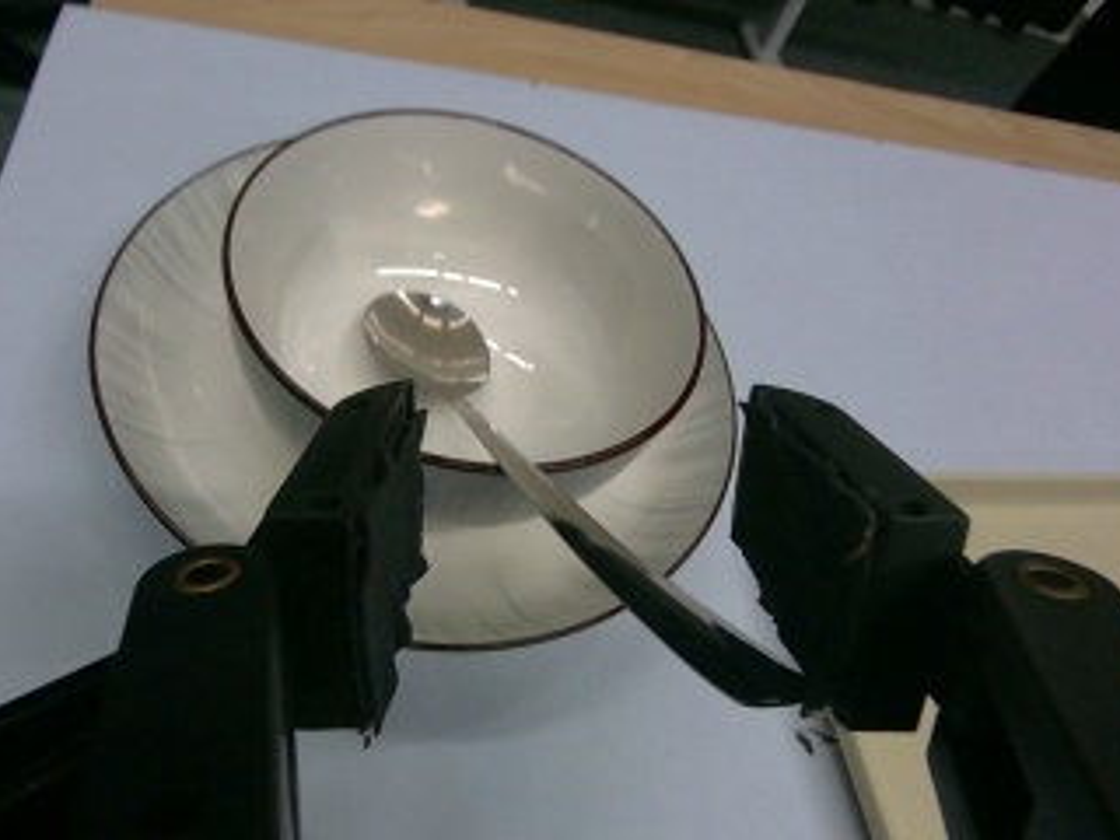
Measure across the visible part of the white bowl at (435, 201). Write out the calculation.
Actual size: about 11.5 cm
Edges: (228, 222), (703, 341)
Size in pixels = sqrt((703 - 228)^2 + (341 - 222)^2) = 490 px
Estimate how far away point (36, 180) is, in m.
0.254
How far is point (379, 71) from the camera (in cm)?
33.1
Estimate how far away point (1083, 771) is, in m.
0.050
